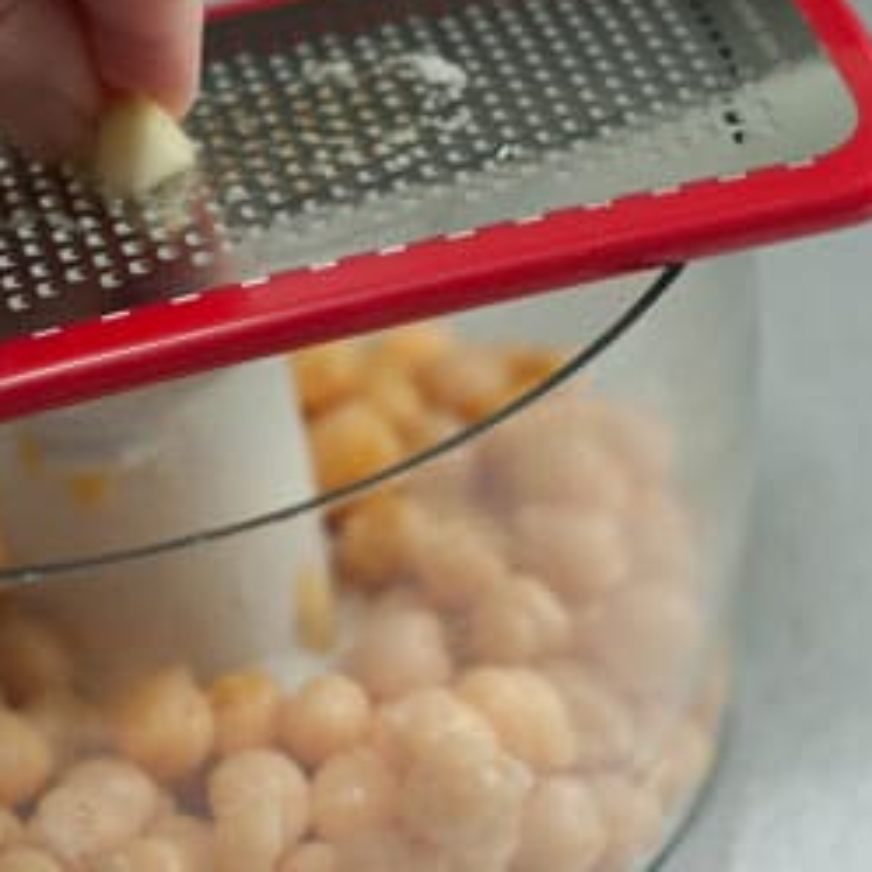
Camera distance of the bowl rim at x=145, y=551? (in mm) 337
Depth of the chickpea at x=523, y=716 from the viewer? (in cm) 36.2
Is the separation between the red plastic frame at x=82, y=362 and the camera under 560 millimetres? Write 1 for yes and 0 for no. 1
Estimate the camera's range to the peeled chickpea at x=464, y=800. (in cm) 35.5
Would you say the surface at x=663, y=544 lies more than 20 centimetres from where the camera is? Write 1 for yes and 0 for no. 1
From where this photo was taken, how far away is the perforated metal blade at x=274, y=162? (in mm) 364
